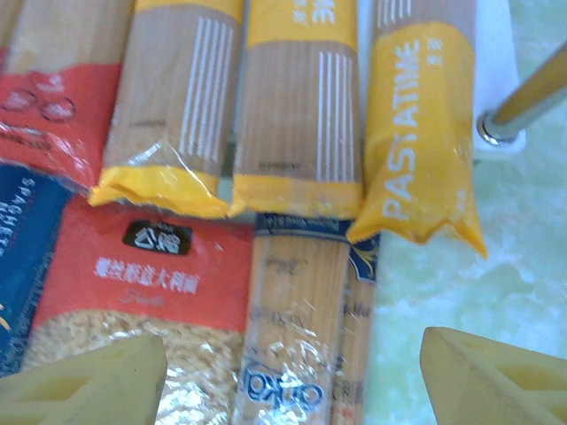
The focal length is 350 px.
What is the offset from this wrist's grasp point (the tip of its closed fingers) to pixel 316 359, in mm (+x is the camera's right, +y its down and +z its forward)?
(18, 57, 126)

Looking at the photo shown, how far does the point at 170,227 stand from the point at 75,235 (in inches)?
2.81

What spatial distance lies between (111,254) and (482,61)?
326 mm

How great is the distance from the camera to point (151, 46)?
0.245 metres

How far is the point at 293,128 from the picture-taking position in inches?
8.89

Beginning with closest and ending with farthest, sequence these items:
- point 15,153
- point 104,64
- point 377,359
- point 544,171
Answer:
point 15,153
point 104,64
point 377,359
point 544,171

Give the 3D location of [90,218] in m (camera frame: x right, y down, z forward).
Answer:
(-0.151, 0.004, 0.265)

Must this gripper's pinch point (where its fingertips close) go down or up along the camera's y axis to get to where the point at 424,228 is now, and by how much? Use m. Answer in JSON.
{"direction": "up", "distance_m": 0.027}

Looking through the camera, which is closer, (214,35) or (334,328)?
(334,328)

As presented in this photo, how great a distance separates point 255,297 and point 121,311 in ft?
0.316

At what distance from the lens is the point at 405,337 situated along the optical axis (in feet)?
0.903

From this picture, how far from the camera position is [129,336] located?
0.794 ft

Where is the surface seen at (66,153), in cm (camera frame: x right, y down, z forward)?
(-14.4, -3.9, 22.4)

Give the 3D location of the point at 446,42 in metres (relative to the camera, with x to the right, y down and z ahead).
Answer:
(0.107, -0.114, 0.228)

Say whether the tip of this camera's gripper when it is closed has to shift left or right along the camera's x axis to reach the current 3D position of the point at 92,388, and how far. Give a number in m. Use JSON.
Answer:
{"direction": "left", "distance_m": 0.038}

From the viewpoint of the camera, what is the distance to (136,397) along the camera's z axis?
78mm

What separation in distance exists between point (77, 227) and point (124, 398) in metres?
0.230

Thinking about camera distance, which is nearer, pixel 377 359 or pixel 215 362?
pixel 215 362

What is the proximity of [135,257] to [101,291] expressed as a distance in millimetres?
34

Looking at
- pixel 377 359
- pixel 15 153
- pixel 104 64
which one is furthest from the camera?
pixel 377 359

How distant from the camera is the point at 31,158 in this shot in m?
0.222

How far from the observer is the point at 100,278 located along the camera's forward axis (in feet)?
0.818

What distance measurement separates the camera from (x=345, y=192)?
218 mm

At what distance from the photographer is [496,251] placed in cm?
29.4

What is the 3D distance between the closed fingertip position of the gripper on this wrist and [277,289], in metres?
0.143

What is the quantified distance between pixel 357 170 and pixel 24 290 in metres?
0.260
